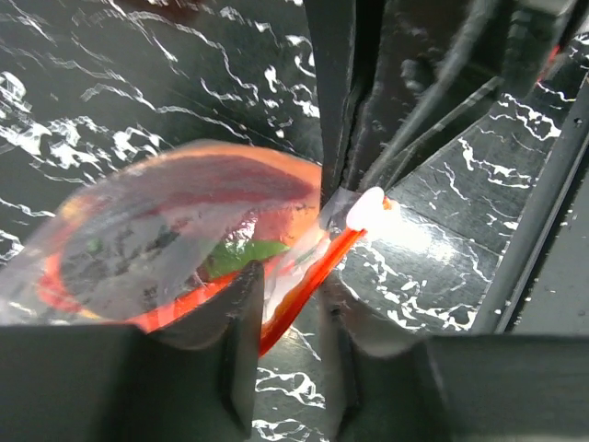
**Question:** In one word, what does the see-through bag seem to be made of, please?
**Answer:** Plastic

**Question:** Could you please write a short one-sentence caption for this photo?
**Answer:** Black robot grippers work on a see-through bag with an orange edge over a dark, white-veined surface.

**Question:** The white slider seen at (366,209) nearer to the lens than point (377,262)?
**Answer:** yes

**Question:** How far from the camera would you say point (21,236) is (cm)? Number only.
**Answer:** 33.0

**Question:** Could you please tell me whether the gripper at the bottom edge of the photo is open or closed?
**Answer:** Partly open

